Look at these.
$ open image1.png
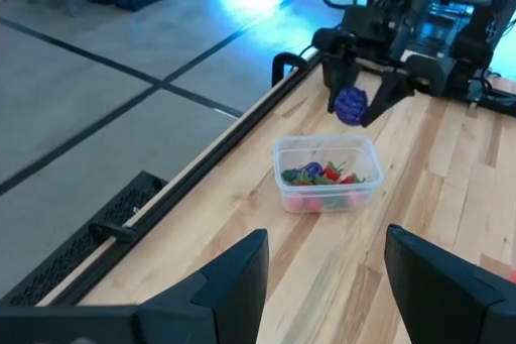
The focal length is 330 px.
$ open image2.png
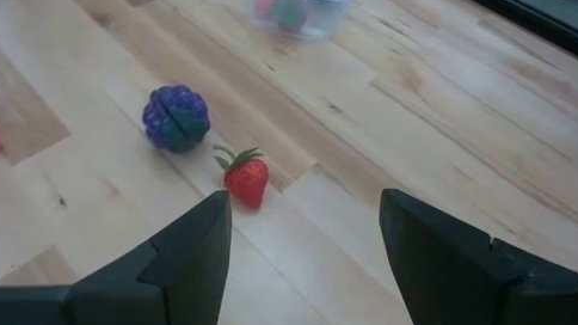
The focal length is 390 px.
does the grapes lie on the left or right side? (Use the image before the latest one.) right
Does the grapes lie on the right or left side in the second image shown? left
